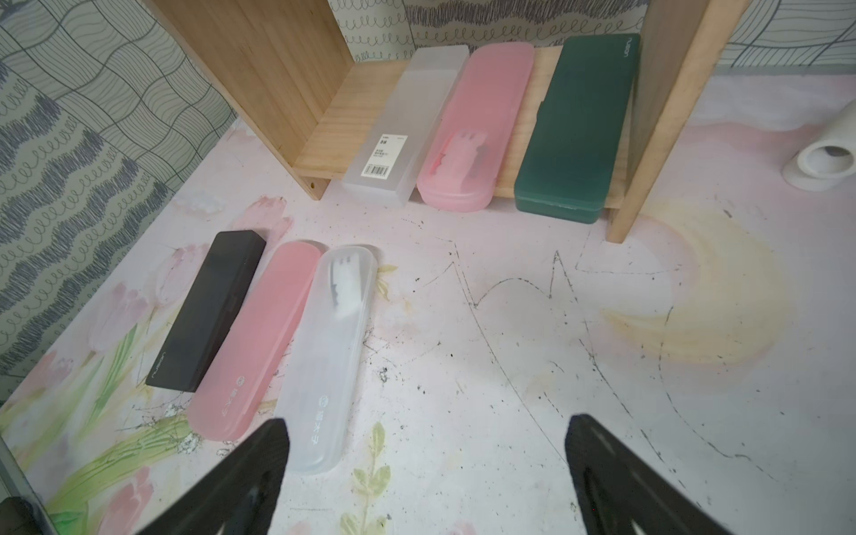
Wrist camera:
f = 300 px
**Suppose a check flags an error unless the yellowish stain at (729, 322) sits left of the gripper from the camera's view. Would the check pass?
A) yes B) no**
B

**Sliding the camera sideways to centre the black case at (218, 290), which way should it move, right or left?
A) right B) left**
B

